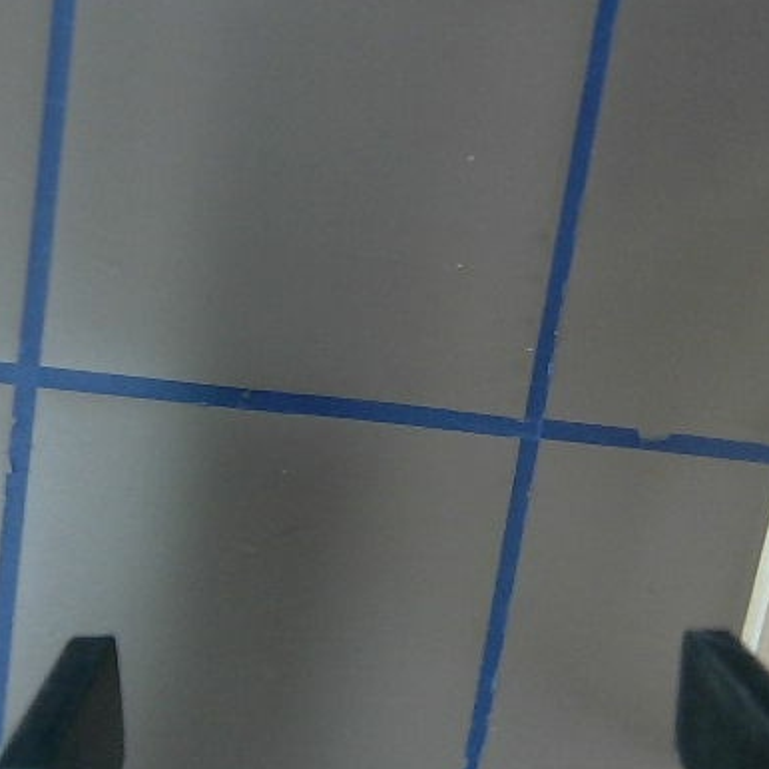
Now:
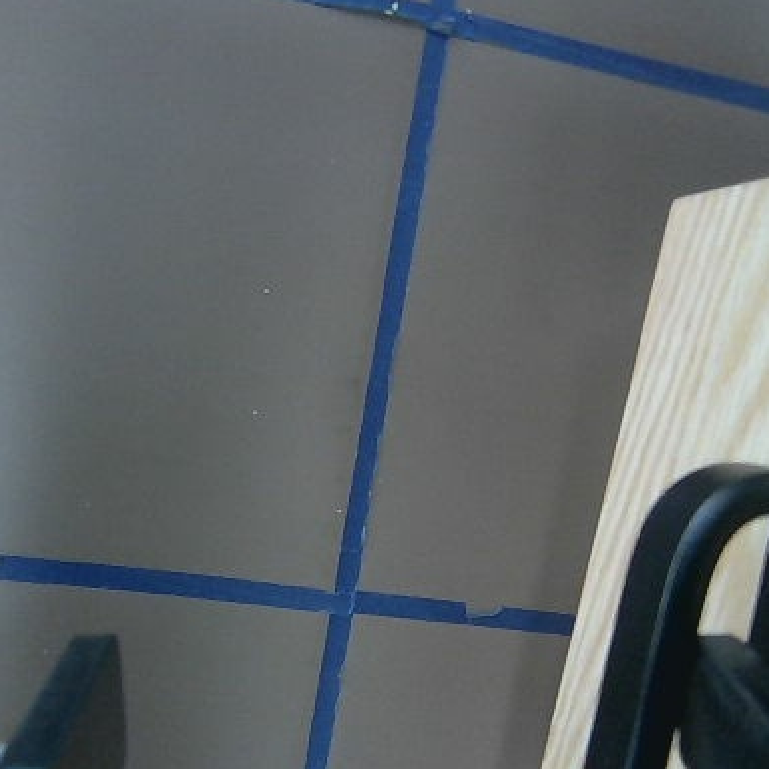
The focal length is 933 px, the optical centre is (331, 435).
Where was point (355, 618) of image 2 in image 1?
[542, 443]
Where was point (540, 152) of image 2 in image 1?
[709, 24]
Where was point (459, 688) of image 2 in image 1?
[632, 506]
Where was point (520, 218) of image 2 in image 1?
[690, 84]
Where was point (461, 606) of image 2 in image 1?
[634, 433]
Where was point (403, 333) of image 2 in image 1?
[586, 192]
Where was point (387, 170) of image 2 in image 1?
[572, 46]
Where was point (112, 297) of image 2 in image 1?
[339, 166]
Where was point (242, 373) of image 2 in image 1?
[447, 230]
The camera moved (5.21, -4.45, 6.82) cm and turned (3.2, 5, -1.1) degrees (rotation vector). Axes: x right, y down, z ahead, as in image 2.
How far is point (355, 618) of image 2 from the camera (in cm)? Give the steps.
Same point in image 1: (542, 443)
Lens distortion: small
Without the rotation = (542, 443) rotated by (-3.2, -5, 1.1) degrees = (458, 498)
Disparity in y = 498 - 618 = -120 px
Pixels from centre = 498 - 435 = 63 px
Depth = (focal length * move down - pixels from centre * move ahead) / disparity = (933 * (-4.45) - 63 * 6.82) / (-120) = (-4151.85 - 429.66) / (-120) = -4581.51 / (-120) = 38.2 cm
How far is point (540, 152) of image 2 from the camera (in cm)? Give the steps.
Same point in image 1: (709, 24)
Lens distortion: small
Without the rotation = (709, 24) rotated by (-3.2, -5, 1.1) degrees = (617, 102)
Disparity in x = 617 - 540 = 77 px
Pixels from centre = 617 - 331 = 286 px
Depth = (focal length * move right - pixels from centre * move ahead) / disparity = (933 * 5.21 - 286 * 6.82) / 77 = (4860.93 - 1950.52) / 77 = 2910.41 / 77 = 37.8 cm
